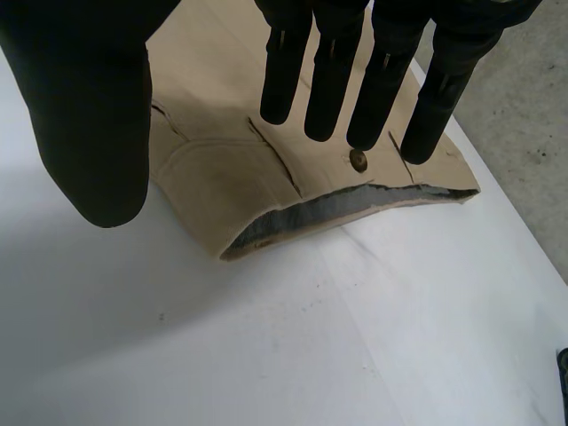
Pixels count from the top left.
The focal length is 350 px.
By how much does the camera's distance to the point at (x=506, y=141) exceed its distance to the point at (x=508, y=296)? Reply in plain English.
Roughly 23 cm farther from the camera.
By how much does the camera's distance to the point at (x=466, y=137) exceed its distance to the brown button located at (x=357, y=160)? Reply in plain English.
Roughly 35 cm farther from the camera.
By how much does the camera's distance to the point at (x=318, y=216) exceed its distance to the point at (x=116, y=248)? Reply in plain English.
Roughly 8 cm farther from the camera.
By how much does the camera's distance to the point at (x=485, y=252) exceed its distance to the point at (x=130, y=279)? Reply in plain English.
Roughly 23 cm farther from the camera.
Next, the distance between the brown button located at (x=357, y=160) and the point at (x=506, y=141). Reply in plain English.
Around 46 cm.
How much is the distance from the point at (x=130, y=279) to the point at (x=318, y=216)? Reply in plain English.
It comes to 12 cm.
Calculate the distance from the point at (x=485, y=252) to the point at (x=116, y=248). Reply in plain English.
Around 37 cm.
